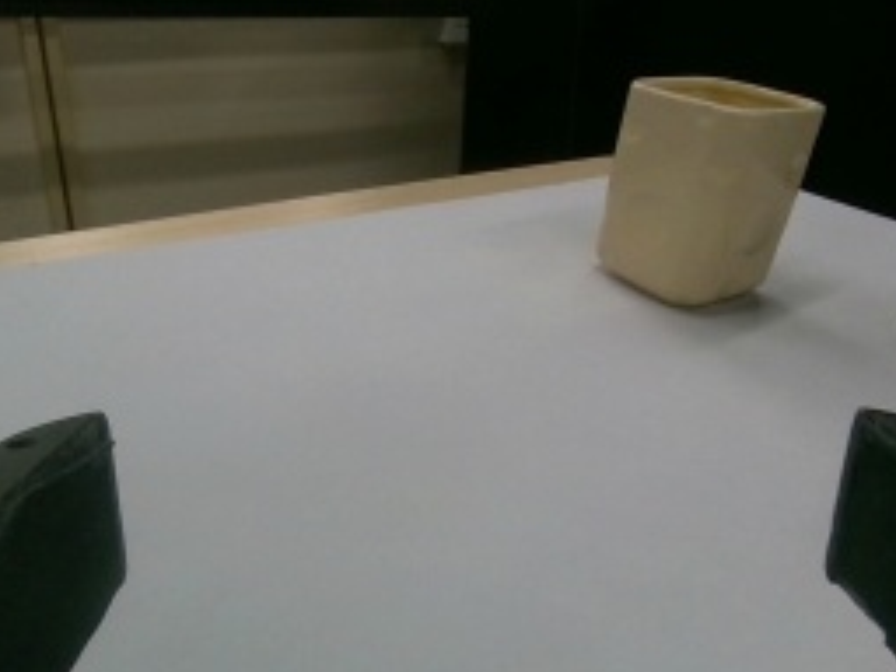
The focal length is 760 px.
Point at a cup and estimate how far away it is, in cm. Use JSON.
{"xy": [719, 138], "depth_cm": 37.2}
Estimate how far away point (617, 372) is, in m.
0.358
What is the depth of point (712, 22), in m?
1.190
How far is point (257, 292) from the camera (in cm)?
40.1
